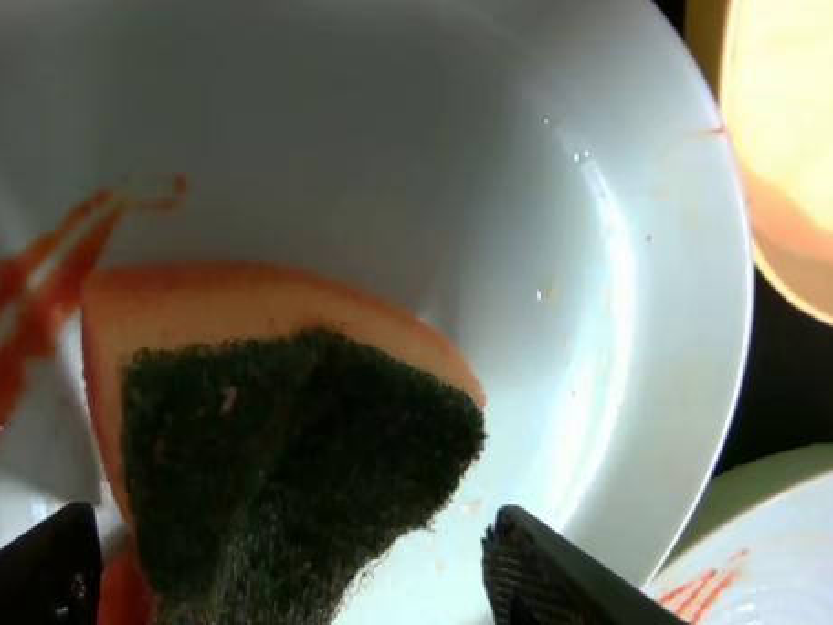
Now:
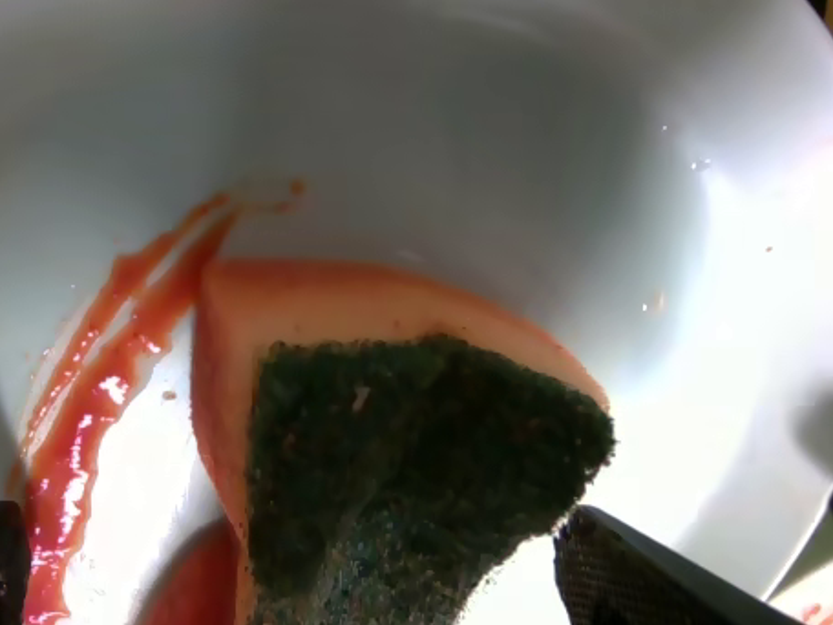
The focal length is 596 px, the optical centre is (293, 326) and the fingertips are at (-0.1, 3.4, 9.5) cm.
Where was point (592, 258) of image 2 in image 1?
[482, 251]
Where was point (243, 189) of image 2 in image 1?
[125, 185]
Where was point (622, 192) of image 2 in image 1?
[506, 186]
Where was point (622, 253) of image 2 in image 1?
[510, 245]
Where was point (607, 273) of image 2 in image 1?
[497, 264]
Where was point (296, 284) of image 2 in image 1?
[173, 287]
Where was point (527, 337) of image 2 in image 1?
[409, 330]
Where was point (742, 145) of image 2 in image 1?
[615, 139]
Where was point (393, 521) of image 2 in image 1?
[277, 513]
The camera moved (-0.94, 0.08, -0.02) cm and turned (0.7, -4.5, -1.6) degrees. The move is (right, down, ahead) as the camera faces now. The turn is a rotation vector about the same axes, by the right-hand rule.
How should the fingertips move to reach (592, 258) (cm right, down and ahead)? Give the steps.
In image 1: (482, 251)
Lens distortion: small
With the camera's turn undone = (482, 251) rotated by (-0.7, 4.5, 1.6) degrees = (537, 262)
Parallax in x = 537 − 592 = -55 px
Pixels from centre = 537 − 293 = 244 px
Depth = (focal length × move right − pixels from centre × move ahead) / parallax = (596 × (-0.94) − 244 × (-0.02)) / (-55) = (-560.24 − (-4.88)) / (-55) = -555.36 / (-55) = 10.1 cm
Right of the camera = (x − centre x) × depth / focal length = (592 − 293) × 10.1 / 596 = 5.1 cm
Down from the camera = (y − centre y) × depth / focal length = (258 − 326) × 10.1 / 596 = -1.2 cm
From the fingertips = (right, down, depth) − fingertips = (5.1, -1.2, 10.1) − (-0.1, 3.4, 9.5) = (5.2, -4.6, 0.6) cm
Between the fingers? no
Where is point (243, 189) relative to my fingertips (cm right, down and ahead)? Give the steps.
In image 1: (125, 185)
Lens distortion: small
With the camera's turn undone = (125, 185) rotated by (-0.7, 4.5, 1.6) degrees = (179, 191)
Parallax in x = 179 − 243 = -64 px
Pixels from centre = 179 − 293 = -114 px
Depth = (focal length × move right − pixels from centre × move ahead) / parallax = (596 × (-0.94) − (-114) × (-0.02)) / (-64) = (-560.24 − 2.28) / (-64) = -562.52 / (-64) = 8.8 cm
Right of the camera = (x − centre x) × depth / focal length = (243 − 293) × 8.8 / 596 = -0.7 cm
Down from the camera = (y − centre y) × depth / focal length = (189 − 326) × 8.8 / 596 = -2.0 cm
From the fingertips = (right, down, depth) − fingertips = (-0.7, -2.0, 8.8) − (-0.1, 3.4, 9.5) = (-0.6, -5.4, -0.7) cm
Between the fingers? no
